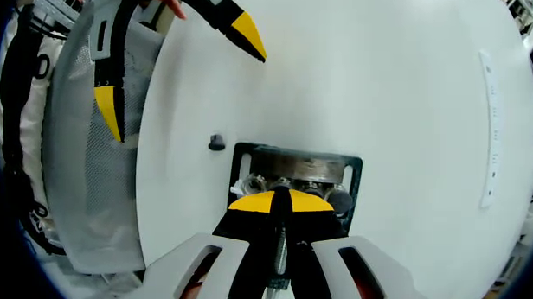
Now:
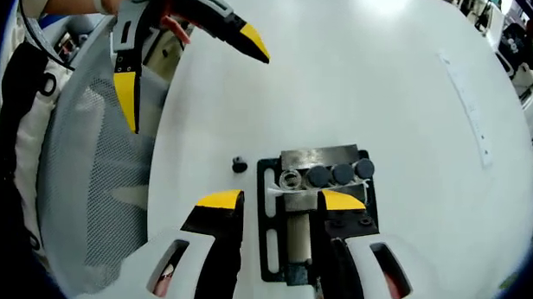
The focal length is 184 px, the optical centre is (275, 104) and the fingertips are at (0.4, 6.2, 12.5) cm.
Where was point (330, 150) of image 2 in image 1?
[310, 162]
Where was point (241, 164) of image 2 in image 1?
[219, 144]
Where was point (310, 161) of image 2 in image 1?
[284, 168]
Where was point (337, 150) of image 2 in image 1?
[319, 165]
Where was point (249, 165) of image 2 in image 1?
[227, 146]
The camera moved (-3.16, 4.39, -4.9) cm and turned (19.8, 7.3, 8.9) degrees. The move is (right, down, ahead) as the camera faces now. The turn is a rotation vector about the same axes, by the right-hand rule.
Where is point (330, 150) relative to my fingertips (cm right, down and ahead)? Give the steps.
In image 1: (310, 162)
Lens distortion: small
Without the rotation = (310, 162) rotated by (-19.8, -7.3, -8.9) degrees = (306, 236)
Parallax in y = 236 − 150 = 86 px
Pixels from centre = 236 − 104 = 132 px
Depth = (focal length × move down − pixels from centre × move ahead) ÷ parallax = (184 × 4.39 − 132 × (-4.9)) ÷ 86 = (807.76 − (-646.8)) ÷ 86 = 1454.56 ÷ 86 = 16.9 cm
Right of the camera ≈ 5.3 cm
Down from the camera ≈ 4.5 cm
Offset = (right, down, depth) − fingertips = (5.3, 4.5, 16.9) − (0.4, 6.2, 12.5) = (4.9, -1.7, 4.4) cm
Between the fingers? no
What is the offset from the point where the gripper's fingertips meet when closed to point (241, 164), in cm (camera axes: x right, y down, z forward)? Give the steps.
In image 1: (219, 144)
Lens distortion: small
Without the rotation = (219, 144) rotated by (-19.8, -7.3, -8.9) degrees = (194, 236)
Parallax in y = 236 − 164 = 72 px
Pixels from centre = 236 − 104 = 132 px
Depth = (focal length × move down − pixels from centre × move ahead) ÷ parallax = (184 × 4.39 − 132 × (-4.9)) ÷ 72 = (807.76 − (-646.8)) ÷ 72 = 1454.56 ÷ 72 = 20.2 cm
Right of the camera ≈ -3.9 cm
Down from the camera ≈ 6.9 cm
Offset = (right, down, depth) − fingertips = (-3.9, 6.9, 20.2) − (0.4, 6.2, 12.5) = (-4.3, 0.7, 7.7) cm
Between the fingers? no
